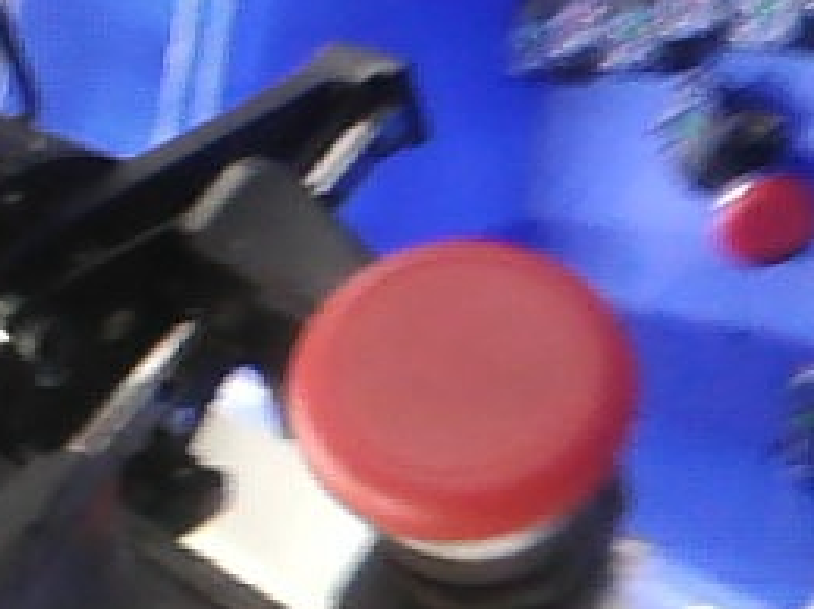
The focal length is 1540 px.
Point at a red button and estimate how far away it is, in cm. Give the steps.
Position in the image: (466, 375)
Endpoints: (287, 392), (636, 392)
Size in the image = 636 - 287 = 349 px
Real size ≈ 3.8 cm
Distance = focal length * real size / size in the image = 1540 * 3.8 / 349 = 16.8 cm
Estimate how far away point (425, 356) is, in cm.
17.0
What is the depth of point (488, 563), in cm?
17.0
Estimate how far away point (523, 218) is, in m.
0.684
